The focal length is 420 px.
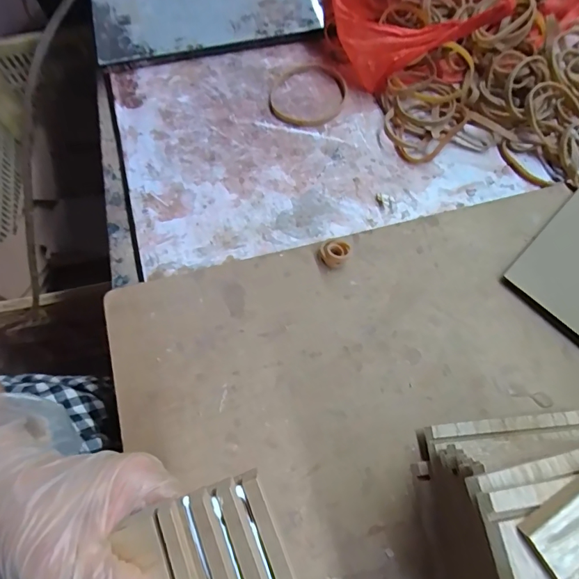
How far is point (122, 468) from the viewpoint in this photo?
19.1 centimetres

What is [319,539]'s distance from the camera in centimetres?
25.1

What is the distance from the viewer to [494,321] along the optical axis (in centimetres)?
29.7

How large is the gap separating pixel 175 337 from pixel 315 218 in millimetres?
139

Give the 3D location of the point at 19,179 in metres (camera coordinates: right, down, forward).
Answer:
(-0.622, -0.254, 0.955)

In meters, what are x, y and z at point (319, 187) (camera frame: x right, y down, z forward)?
(0.024, -0.083, 0.338)

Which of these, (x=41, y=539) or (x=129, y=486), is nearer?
(x=41, y=539)

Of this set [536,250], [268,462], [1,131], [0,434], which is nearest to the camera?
[0,434]

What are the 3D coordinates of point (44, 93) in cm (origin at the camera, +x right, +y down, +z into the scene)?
(-55.1, -44.0, 93.2)

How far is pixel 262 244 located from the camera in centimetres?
31.9

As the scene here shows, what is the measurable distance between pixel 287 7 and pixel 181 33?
10.3 cm

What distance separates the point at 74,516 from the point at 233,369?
0.126m

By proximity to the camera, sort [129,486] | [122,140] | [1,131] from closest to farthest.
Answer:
[129,486], [122,140], [1,131]

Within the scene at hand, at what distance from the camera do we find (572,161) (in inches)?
13.09

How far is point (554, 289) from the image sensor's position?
0.991 feet

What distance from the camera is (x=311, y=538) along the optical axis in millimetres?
251

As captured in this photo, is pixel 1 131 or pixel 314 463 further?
pixel 1 131

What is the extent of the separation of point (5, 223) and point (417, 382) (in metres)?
0.900

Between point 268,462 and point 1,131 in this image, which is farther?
point 1,131

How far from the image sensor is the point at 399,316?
29.9 cm

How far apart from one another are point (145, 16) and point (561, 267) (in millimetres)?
423

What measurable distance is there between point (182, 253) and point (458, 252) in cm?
20.9

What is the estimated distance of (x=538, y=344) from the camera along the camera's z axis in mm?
293
